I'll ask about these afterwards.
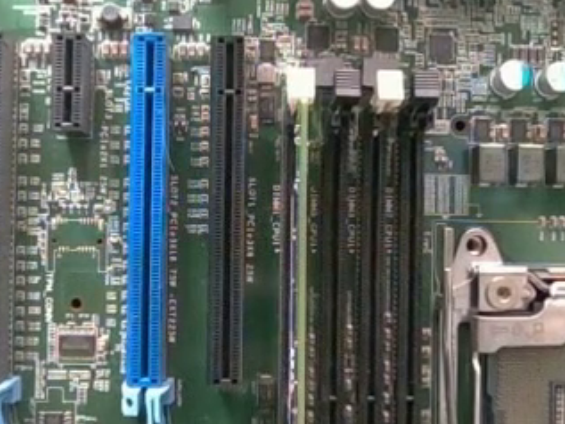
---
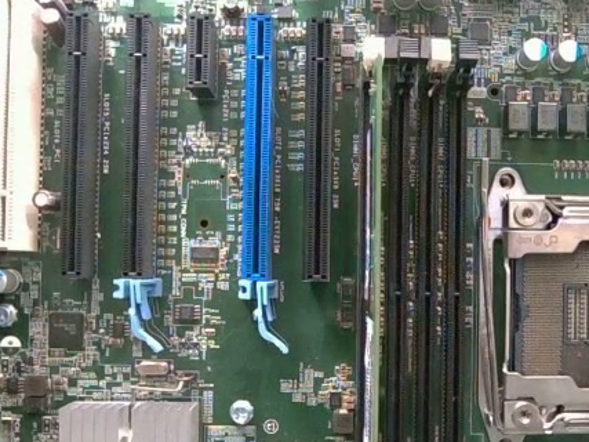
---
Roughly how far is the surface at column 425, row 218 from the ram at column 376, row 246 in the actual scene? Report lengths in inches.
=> 0.9
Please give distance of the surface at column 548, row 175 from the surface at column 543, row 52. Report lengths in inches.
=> 1.7
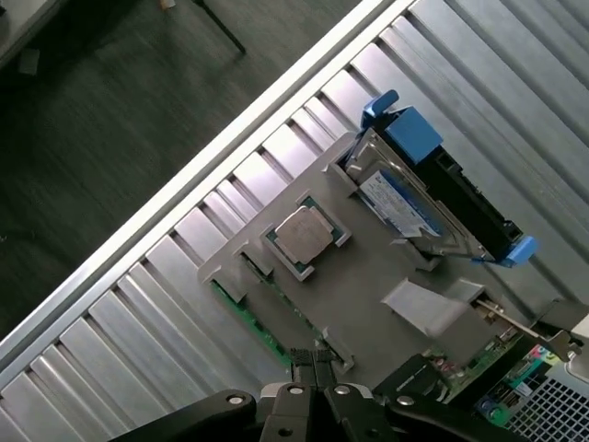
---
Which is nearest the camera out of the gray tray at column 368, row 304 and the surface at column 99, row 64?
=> gray tray at column 368, row 304
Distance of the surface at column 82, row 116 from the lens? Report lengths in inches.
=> 48.4
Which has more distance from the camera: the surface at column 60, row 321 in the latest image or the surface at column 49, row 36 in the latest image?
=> surface at column 49, row 36 in the latest image
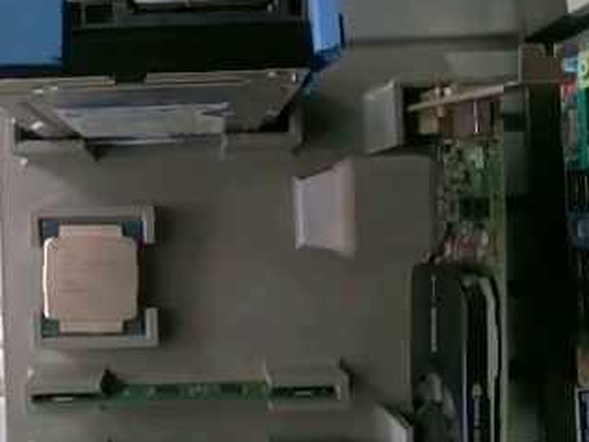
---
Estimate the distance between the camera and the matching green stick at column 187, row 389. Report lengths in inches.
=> 13.3
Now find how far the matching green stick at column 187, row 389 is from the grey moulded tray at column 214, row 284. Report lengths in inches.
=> 2.0
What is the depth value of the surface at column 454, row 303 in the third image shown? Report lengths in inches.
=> 8.4
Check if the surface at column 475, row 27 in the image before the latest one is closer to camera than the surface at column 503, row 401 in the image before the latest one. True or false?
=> False.
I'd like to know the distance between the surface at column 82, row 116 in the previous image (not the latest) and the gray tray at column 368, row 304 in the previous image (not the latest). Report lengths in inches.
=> 50.1
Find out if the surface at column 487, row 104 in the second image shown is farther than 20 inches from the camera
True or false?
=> False.
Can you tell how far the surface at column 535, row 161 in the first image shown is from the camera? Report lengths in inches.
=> 7.4
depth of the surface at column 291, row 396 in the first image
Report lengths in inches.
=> 7.3
